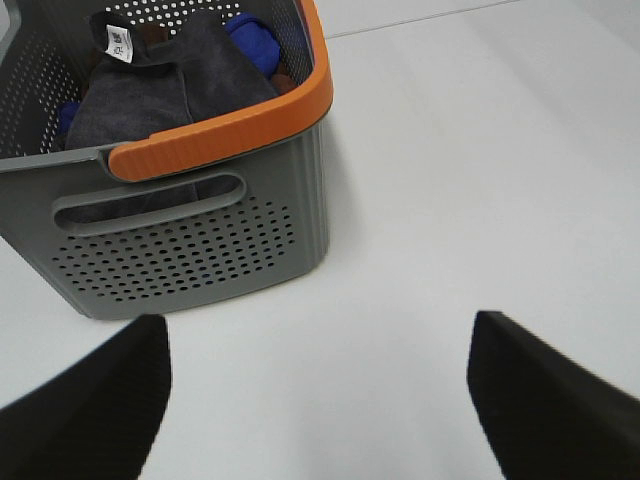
Depth estimate for the blue cloth near (255, 40), please.
=> It's 54.2cm away.
I need the actual distance from the blue cloth near (255, 40) to the dark towel near (160, 85), not the on-screen one.
=> Straight line: 11.8cm.
Of the spot at pixel (595, 190) and the spot at pixel (528, 438), which one is farther from the camera?
=> The spot at pixel (595, 190) is further.
